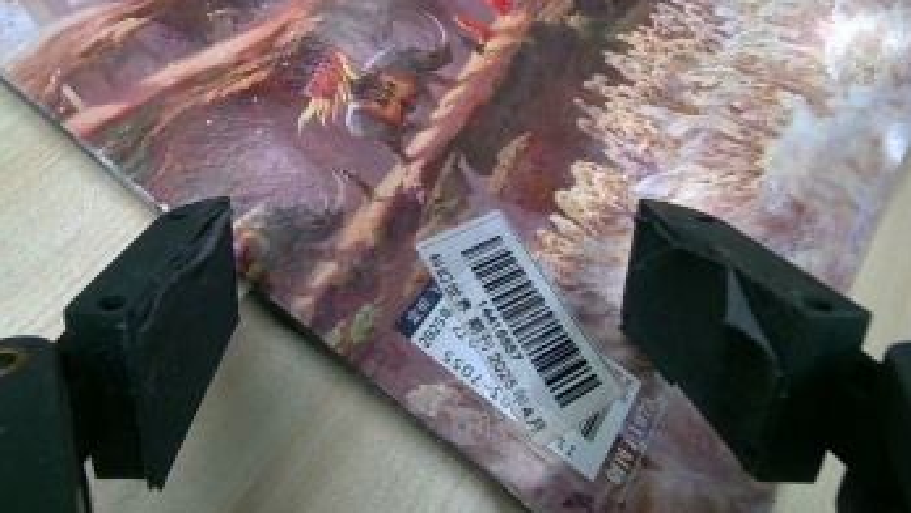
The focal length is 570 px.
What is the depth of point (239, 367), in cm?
9.9
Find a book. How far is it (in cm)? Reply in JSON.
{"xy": [399, 66], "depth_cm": 12.9}
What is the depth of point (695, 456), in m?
0.095
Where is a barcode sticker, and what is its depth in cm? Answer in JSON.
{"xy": [545, 362], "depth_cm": 9.9}
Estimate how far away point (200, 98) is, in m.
0.120
